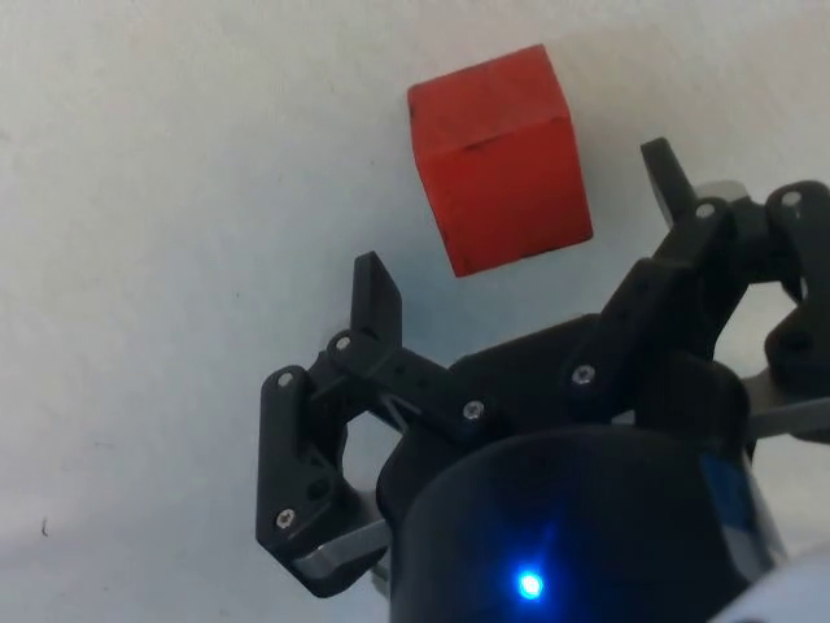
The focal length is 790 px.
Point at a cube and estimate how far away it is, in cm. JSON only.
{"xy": [499, 144], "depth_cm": 24.0}
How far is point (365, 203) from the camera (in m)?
0.308
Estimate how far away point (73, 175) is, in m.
0.292
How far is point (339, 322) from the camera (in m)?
0.347
